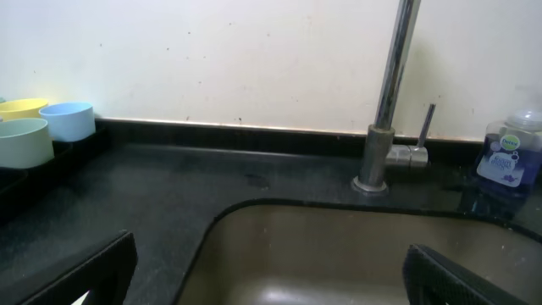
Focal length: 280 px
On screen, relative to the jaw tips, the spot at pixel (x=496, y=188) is higher.
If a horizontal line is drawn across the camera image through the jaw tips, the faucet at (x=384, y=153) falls above it.
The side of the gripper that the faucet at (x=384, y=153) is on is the right.
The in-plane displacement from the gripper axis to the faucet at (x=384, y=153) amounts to 6.4 in right and 4.6 in down.
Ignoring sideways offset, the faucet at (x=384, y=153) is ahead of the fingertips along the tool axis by 11.4 in.
